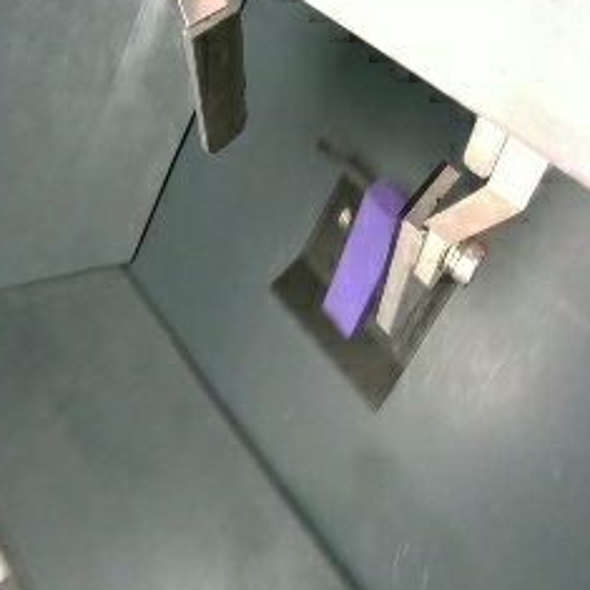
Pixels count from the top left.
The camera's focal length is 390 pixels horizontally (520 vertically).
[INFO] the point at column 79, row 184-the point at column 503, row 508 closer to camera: the point at column 503, row 508
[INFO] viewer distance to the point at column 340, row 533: 14.4 in
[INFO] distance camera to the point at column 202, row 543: 14.0 in
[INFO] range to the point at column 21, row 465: 14.5 in
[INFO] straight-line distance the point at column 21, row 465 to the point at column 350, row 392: 12.5 in
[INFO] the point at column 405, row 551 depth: 13.4 in
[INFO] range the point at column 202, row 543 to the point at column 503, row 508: 10.0 in
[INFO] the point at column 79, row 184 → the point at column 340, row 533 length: 15.0 in
